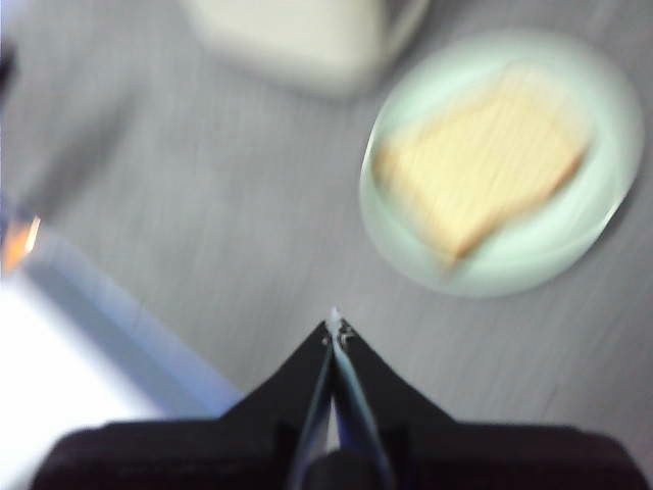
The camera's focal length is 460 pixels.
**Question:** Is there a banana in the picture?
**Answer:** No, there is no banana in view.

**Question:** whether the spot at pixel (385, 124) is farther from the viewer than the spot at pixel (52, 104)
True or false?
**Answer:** false

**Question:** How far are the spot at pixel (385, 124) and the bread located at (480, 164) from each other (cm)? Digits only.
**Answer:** 9.9

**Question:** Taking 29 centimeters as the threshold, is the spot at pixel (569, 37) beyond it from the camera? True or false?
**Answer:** true

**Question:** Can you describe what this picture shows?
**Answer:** A blurry view past a dark gripper shows a slice of bread on a pale green plate on a grey surface, with a cream-coloured object at the top and a white and blue object at the lower left.

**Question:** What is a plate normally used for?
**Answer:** Holding or serving food

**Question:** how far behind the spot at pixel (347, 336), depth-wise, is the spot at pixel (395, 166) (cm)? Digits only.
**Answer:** 28.8

